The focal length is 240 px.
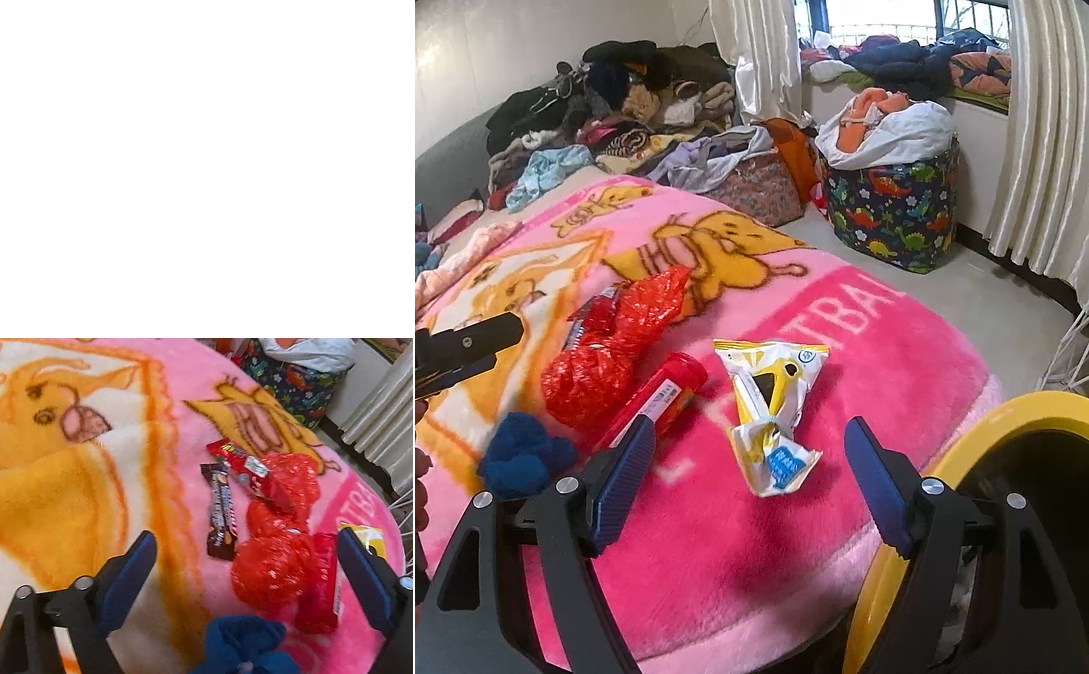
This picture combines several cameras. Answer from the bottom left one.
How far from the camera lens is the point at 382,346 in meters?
0.818

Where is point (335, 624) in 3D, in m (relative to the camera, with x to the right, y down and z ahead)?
(0.095, 0.098, 0.153)

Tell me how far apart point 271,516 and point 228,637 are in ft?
0.302

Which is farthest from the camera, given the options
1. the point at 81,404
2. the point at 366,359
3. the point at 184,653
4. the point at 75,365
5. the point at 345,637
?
the point at 366,359

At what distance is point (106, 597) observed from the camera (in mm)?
73

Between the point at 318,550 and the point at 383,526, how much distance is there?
0.175 meters

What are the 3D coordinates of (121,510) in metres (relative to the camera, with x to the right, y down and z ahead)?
(-0.060, 0.004, 0.164)

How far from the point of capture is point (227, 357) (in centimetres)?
134.0

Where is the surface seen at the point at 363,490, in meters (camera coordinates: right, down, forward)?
(0.227, -0.016, 0.296)

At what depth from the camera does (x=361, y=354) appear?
0.937 meters

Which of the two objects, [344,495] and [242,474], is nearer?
[242,474]

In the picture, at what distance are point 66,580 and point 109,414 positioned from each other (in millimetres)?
158

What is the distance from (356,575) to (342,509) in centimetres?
21.7

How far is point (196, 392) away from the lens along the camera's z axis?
0.271 metres

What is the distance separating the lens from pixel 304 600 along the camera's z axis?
17.1 centimetres

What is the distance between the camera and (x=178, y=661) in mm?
129

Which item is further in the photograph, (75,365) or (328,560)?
(75,365)

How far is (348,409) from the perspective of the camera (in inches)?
45.56

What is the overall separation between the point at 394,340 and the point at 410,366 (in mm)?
252

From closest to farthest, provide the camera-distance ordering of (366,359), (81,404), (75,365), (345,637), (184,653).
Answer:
1. (184,653)
2. (345,637)
3. (81,404)
4. (75,365)
5. (366,359)

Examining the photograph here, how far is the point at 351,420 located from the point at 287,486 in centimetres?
123.5

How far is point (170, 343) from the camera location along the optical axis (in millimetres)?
346

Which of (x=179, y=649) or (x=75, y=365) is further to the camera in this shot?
(x=75, y=365)
